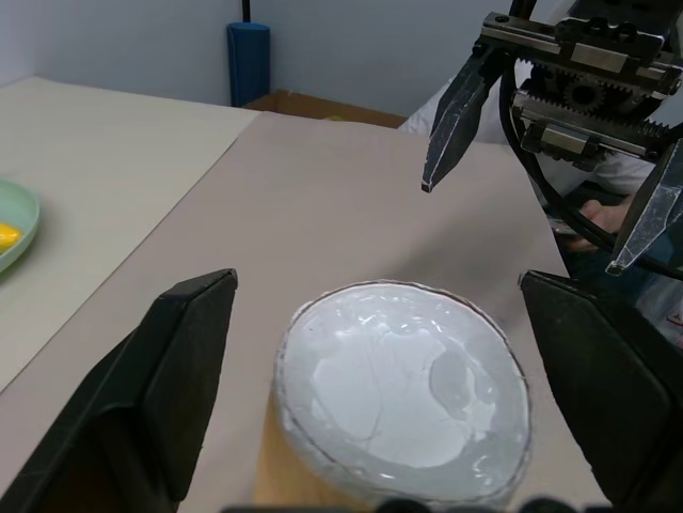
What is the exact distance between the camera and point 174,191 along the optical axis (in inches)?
17.30

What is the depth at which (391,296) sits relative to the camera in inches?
4.15

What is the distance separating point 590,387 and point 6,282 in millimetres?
383

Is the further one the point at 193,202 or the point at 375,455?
the point at 193,202

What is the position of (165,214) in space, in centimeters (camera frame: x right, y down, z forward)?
(-16.9, -4.4, 40.6)

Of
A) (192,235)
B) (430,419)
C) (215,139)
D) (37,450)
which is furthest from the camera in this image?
(215,139)

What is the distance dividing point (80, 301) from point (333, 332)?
28.3cm

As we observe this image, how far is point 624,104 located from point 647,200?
0.06 meters

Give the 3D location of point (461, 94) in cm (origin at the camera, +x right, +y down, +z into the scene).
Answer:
(4.6, -6.2, 15.7)

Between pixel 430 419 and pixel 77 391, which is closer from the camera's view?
pixel 77 391

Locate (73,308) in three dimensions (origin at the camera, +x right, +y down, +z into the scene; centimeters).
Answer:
(-19.3, 3.6, 30.1)

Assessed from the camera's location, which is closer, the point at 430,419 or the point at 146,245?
the point at 430,419

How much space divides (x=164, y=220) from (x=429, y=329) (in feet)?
1.17

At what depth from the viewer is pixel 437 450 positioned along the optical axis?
0.255 feet

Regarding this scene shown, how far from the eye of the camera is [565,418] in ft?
0.26

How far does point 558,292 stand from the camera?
85 mm

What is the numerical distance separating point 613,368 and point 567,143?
0.13 m

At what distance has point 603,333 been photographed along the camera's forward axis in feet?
0.23

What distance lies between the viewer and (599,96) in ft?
0.52

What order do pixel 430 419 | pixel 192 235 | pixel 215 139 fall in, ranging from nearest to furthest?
pixel 430 419 < pixel 192 235 < pixel 215 139

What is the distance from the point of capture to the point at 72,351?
27.2 cm

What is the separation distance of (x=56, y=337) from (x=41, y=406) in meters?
0.05

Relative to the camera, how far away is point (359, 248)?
384 mm
